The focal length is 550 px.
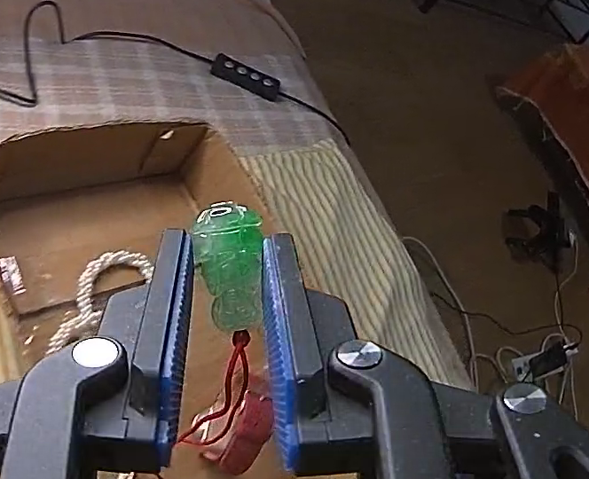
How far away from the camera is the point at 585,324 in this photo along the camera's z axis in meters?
1.27

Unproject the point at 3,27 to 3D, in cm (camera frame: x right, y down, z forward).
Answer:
(-24.4, -16.9, 38.7)

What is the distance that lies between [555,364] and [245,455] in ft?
2.99

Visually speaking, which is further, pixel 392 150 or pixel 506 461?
pixel 392 150

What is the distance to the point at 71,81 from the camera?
0.40 m

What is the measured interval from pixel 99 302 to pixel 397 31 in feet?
4.80

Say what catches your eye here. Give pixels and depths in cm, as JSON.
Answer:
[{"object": "green pendant", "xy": [226, 260], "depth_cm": 11.7}, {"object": "box", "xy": [80, 162], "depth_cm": 33.3}]

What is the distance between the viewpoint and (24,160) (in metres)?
0.30

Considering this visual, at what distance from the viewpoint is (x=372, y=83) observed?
130.8cm

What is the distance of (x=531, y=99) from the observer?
1.57 meters

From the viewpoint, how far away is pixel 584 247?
4.833 feet

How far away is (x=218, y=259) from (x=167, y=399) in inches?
1.68

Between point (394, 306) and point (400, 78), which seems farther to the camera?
point (400, 78)

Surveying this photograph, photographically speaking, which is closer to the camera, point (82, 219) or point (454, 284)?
point (82, 219)

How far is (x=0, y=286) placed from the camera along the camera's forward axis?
242 mm

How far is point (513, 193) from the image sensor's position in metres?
1.39

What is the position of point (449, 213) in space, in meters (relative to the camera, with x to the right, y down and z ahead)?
(0.345, -0.047, 1.192)

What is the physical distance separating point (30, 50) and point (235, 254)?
0.37 m
